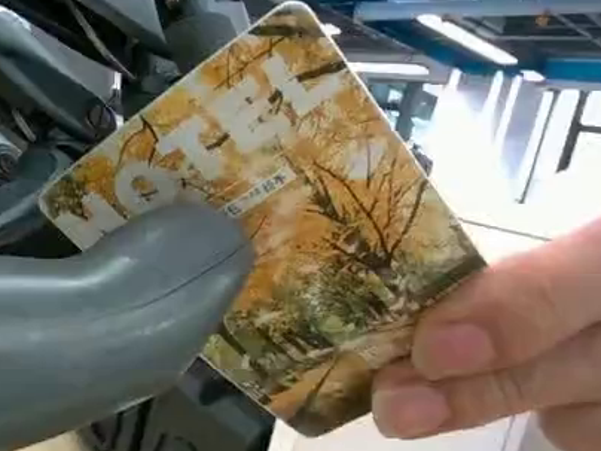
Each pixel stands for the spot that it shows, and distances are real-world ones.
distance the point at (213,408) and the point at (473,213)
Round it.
It's about 17 cm.
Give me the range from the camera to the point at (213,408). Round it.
I'd estimate 34 cm.
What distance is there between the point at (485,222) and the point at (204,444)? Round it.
I get 18 cm.
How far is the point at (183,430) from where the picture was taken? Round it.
The camera is 34 cm from the point at (183,430).
